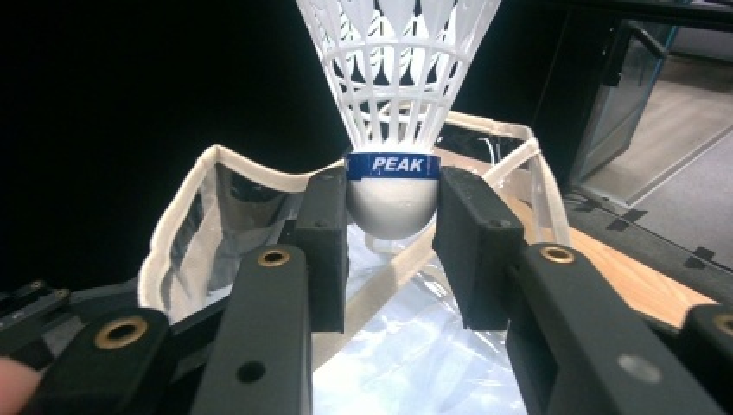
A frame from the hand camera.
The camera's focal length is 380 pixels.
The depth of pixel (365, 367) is 32 cm.
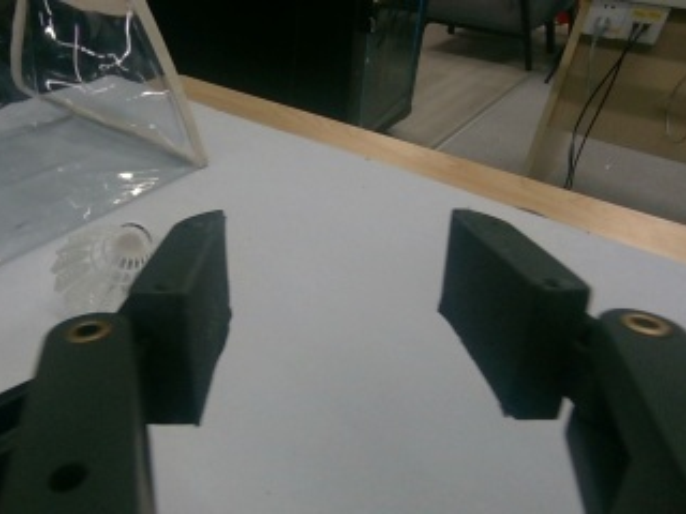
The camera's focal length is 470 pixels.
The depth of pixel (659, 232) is 42 cm.
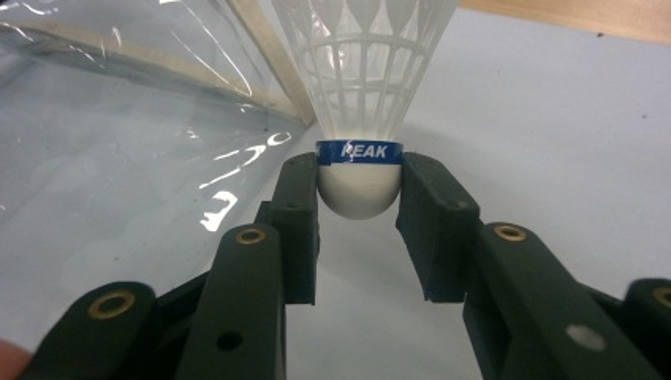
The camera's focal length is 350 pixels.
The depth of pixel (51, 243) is 15 cm.
